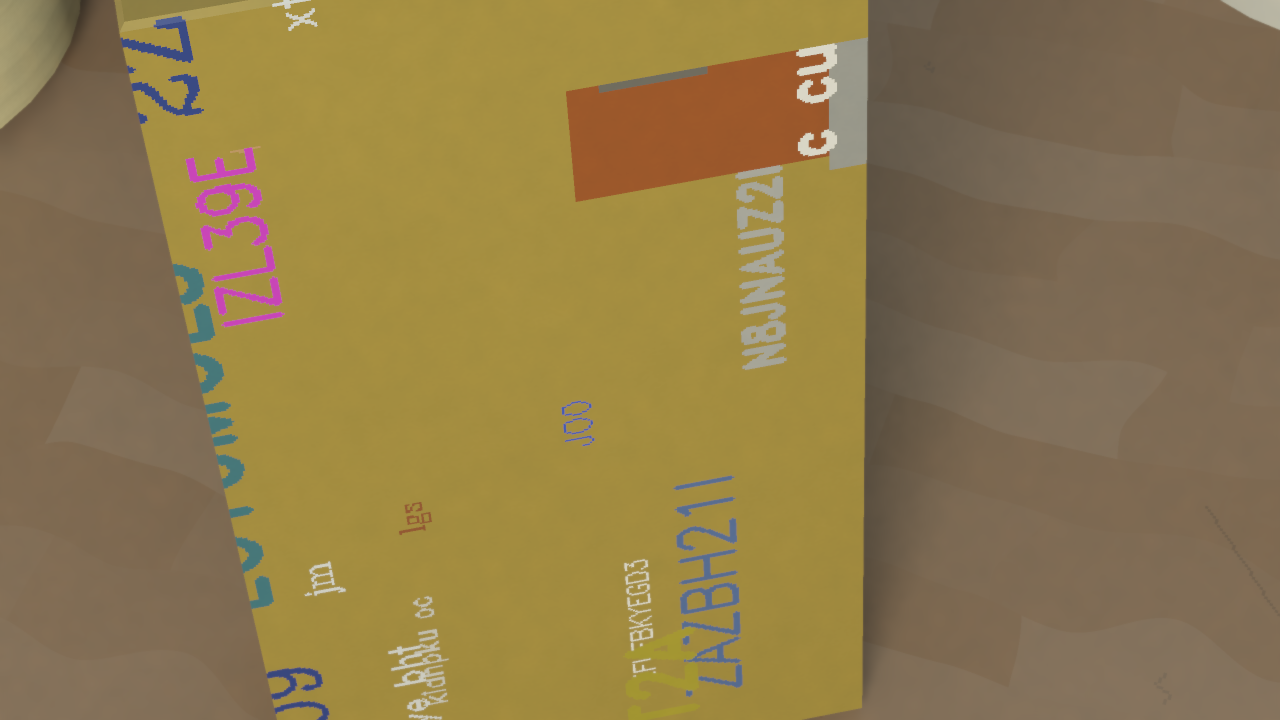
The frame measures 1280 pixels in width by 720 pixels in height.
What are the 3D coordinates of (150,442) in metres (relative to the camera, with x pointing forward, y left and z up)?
(0.602, 0.082, -0.014)

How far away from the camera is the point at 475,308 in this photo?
18.41 inches

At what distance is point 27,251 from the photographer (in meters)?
0.629

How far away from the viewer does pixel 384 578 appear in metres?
0.510

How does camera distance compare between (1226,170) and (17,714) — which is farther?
(1226,170)

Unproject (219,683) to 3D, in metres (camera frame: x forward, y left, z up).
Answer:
(0.572, 0.067, -0.052)

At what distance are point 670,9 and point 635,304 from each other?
0.055m

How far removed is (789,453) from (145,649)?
0.417ft

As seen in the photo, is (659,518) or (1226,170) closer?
(659,518)

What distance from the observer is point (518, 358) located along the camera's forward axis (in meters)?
0.478

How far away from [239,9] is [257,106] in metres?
0.017

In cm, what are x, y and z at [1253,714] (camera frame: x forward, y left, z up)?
(55.9, -9.6, -5.5)

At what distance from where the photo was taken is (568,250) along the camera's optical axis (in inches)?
18.21

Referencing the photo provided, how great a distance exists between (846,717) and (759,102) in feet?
0.478

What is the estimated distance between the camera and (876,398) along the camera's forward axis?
0.601 metres

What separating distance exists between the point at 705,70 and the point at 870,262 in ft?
0.597

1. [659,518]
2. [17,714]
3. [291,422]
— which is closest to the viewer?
[291,422]

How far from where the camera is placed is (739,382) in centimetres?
49.1

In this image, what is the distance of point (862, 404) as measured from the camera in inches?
19.71

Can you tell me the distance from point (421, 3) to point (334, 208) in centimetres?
3.6

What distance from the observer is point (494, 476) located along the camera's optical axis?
49.7 cm

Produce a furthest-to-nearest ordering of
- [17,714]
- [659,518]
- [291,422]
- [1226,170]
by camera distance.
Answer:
[1226,170], [17,714], [659,518], [291,422]

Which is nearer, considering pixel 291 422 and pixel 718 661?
pixel 291 422
